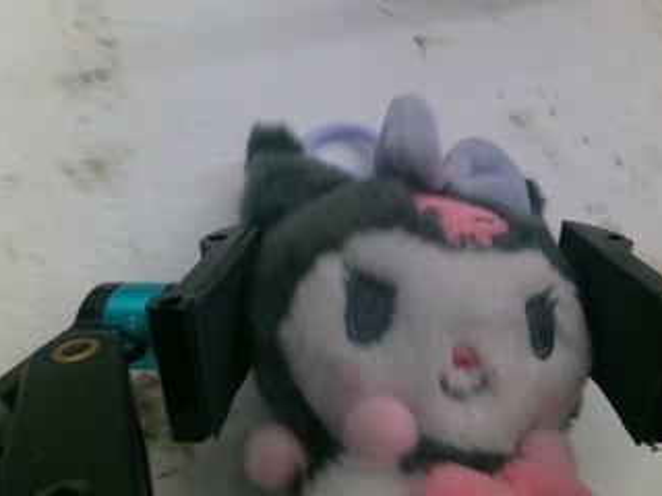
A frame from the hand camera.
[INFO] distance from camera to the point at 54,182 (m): 0.136
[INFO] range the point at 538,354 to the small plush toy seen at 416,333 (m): 0.022
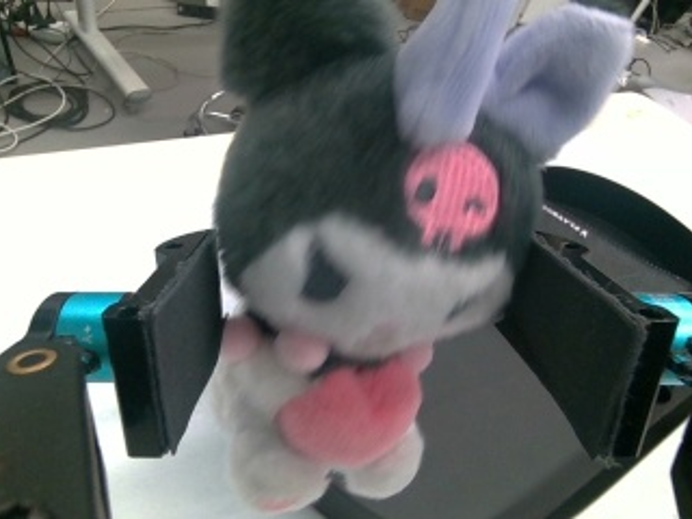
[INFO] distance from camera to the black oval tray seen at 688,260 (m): 0.304
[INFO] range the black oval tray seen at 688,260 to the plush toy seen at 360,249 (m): 0.299
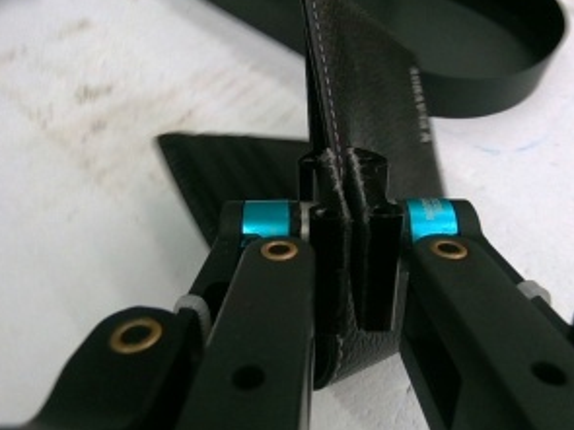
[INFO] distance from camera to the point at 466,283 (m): 0.066
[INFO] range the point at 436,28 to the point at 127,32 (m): 0.216
